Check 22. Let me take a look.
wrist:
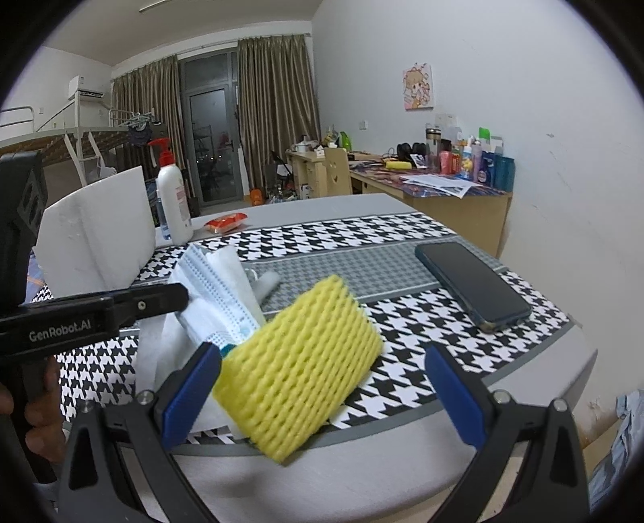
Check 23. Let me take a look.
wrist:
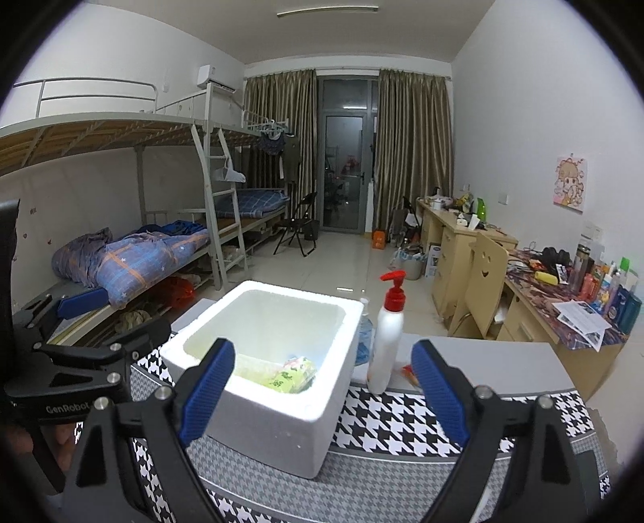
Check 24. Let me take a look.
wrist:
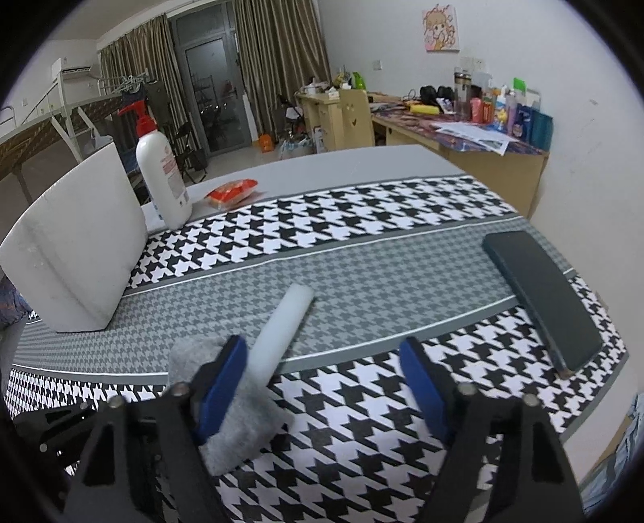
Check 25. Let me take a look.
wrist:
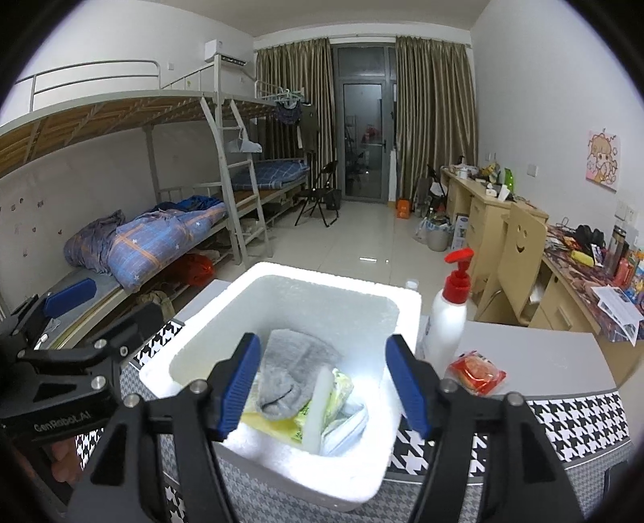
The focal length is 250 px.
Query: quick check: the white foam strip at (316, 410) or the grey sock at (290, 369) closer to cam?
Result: the white foam strip
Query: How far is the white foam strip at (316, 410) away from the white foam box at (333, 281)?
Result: 12.0cm
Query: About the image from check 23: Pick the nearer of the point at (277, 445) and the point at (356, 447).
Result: the point at (277, 445)
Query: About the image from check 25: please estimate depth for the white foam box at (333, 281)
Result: 23.1cm
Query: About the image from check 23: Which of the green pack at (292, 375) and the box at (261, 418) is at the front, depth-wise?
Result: the box
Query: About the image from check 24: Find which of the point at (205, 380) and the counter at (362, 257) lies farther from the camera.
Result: the counter at (362, 257)
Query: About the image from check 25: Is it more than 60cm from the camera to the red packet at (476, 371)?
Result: nope
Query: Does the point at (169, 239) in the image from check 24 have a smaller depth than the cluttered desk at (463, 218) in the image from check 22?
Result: yep
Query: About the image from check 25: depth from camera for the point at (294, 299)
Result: 24.9cm
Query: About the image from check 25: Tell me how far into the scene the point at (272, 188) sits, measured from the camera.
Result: 280.4cm
